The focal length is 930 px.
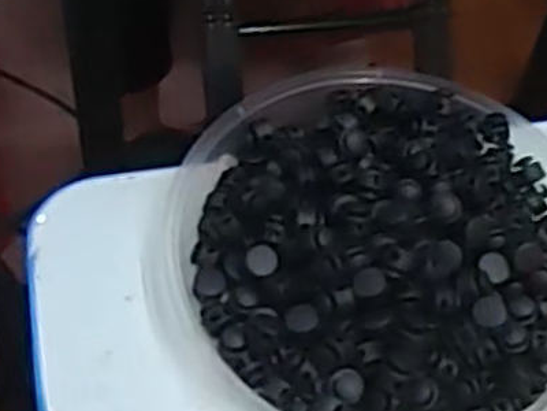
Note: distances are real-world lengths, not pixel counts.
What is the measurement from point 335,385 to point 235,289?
0.246 ft

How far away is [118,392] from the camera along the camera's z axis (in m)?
0.464

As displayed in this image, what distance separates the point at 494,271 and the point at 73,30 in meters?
0.750

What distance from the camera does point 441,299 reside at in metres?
0.453

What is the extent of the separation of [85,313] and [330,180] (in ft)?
0.474

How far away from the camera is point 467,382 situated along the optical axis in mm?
453

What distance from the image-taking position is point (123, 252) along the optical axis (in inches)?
20.08

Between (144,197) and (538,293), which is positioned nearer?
(538,293)

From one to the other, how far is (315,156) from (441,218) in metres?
0.082

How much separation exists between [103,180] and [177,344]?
11.5cm

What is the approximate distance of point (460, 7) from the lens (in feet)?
2.357

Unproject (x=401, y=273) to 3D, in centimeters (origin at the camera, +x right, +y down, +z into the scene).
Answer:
(6.3, 3.3, 45.0)

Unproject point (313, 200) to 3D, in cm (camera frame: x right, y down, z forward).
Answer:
(2.2, -0.3, 48.8)

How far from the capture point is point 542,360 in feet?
1.505

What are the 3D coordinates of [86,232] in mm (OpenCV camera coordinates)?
(-102, 14, 519)

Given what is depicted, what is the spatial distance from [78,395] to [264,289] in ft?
0.337

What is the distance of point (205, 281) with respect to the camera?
48.4 centimetres

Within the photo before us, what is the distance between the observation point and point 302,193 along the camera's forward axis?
0.501 m

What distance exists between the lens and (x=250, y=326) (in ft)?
1.529
